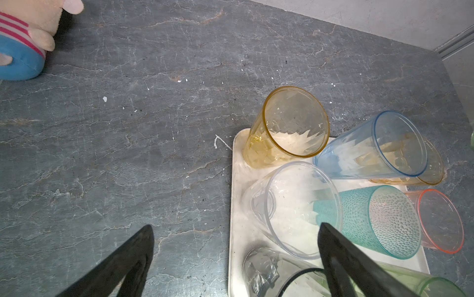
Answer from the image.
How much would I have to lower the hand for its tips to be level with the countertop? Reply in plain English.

The tips are 7.6 in up.

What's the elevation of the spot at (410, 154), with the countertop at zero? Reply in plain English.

It's 5.1 in up.

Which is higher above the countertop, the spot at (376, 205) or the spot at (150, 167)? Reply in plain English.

It's the spot at (376, 205).

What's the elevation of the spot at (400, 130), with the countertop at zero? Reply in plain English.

It's 5.2 in up.

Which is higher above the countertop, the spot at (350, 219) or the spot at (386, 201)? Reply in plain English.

It's the spot at (386, 201).

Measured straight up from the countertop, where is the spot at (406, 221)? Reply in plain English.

Its height is 4.6 in.

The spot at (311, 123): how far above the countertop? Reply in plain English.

Its height is 4.9 in.

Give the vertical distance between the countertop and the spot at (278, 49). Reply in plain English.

It's 0.0 in up.

